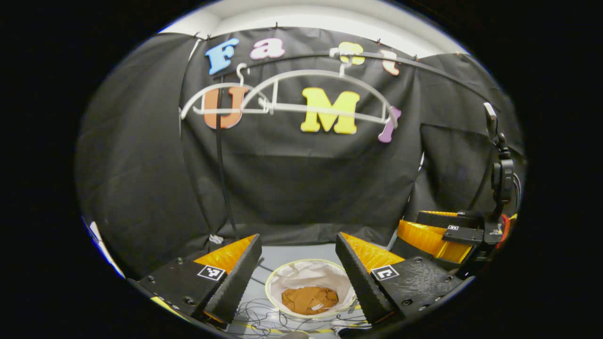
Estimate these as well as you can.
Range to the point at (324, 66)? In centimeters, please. 63.1
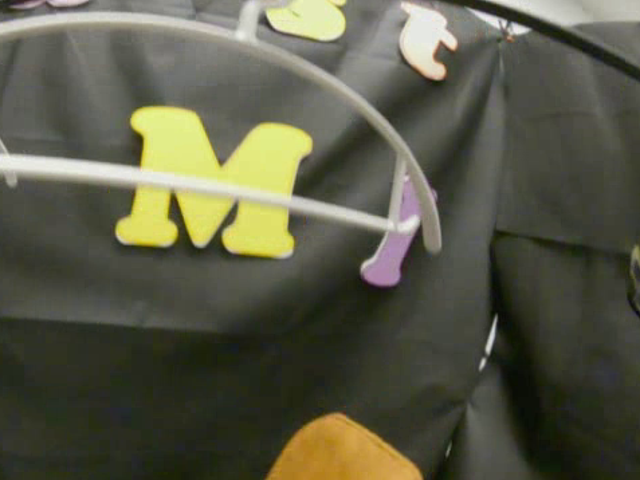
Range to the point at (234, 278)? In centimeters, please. 75.3
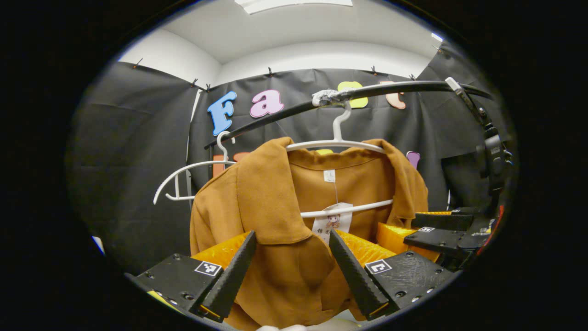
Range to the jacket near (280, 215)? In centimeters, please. 13.2
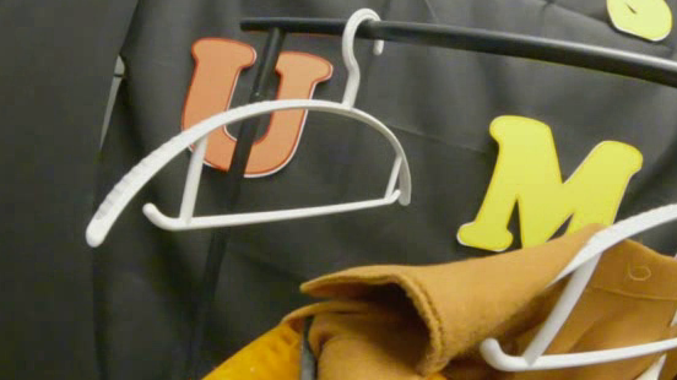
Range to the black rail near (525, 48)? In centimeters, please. 20.5
